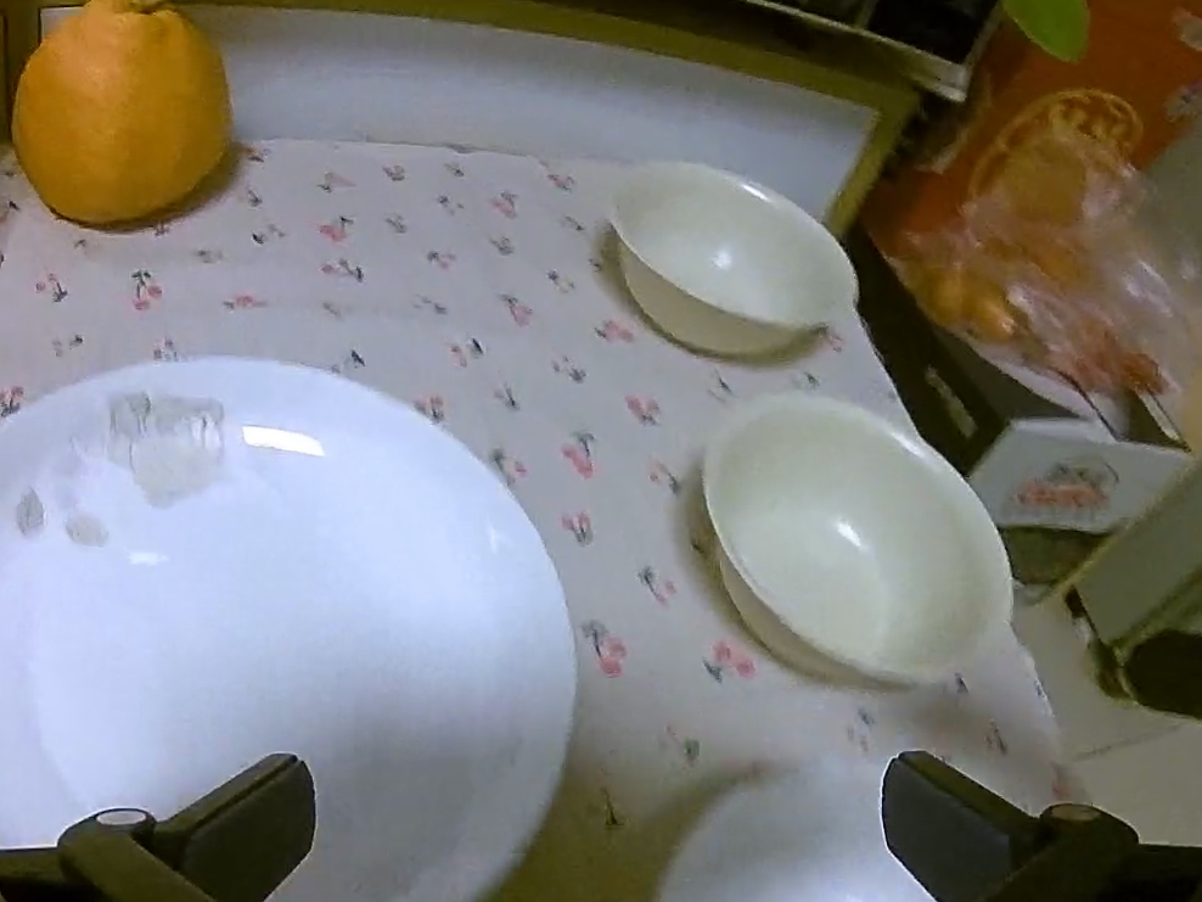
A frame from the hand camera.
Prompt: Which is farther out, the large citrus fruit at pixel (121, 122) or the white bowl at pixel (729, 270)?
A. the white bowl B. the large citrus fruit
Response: A

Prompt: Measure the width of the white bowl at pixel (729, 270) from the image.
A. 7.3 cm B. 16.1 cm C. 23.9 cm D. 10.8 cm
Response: D

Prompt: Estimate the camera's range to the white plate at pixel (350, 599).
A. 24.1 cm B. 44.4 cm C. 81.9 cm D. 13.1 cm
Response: A

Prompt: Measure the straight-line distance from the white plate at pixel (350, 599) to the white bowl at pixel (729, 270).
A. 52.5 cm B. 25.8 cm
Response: B

